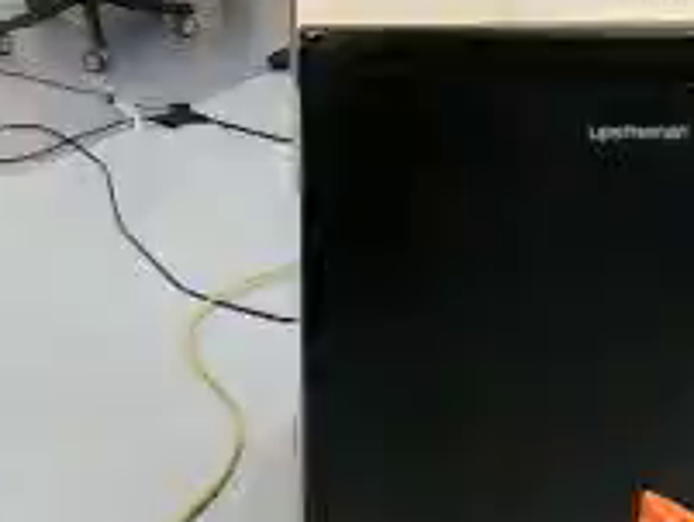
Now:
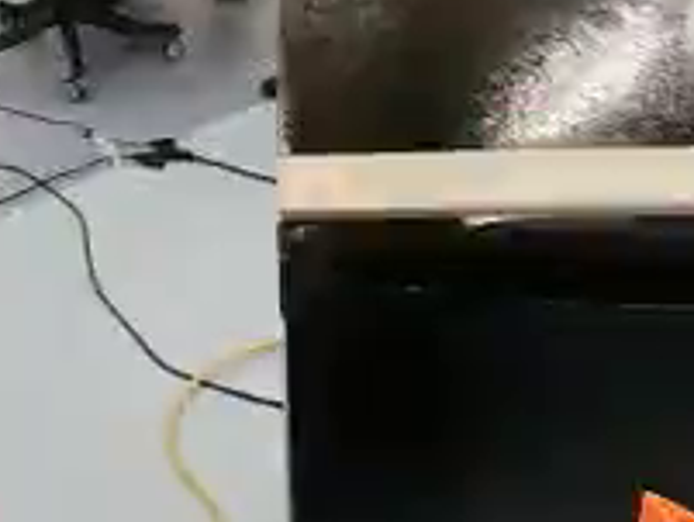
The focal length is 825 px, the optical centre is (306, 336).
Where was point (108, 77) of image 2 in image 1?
[128, 51]
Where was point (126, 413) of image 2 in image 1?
[150, 326]
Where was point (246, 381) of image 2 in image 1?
[257, 301]
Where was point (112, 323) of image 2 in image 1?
[136, 255]
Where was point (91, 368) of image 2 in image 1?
[119, 290]
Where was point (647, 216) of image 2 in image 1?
[539, 28]
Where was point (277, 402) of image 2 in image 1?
[284, 318]
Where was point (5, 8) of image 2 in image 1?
out of view
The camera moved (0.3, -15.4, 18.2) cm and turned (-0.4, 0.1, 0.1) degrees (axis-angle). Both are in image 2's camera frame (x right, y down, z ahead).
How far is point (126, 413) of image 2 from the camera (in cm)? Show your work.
Same point in image 1: (150, 326)
Lens distortion: small
With the camera's turn undone = (150, 326) rotated by (0.4, -0.1, -0.1) degrees = (148, 321)
Disparity in y = 321 - 413 = -92 px
Pixels from centre = 321 - 336 = -15 px
Depth = (focal length * move down - pixels from centre * move ahead) / disparity = (825 * (-15.4) - (-15) * 18.2) / (-92) = (-12705 - (-273)) / (-92) = -12432 / (-92) = 135.1 cm
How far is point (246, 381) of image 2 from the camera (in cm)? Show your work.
Same point in image 1: (257, 301)
Lens distortion: small
With the camera's turn undone = (257, 301) rotated by (0.4, -0.1, -0.1) degrees = (255, 295)
Disparity in y = 295 - 381 = -86 px
Pixels from centre = 295 - 336 = -41 px
Depth = (focal length * move down - pixels from centre * move ahead) / disparity = (825 * (-15.4) - (-41) * 18.2) / (-86) = (-12705 - (-746.2)) / (-86) = -11958.8 / (-86) = 139.1 cm
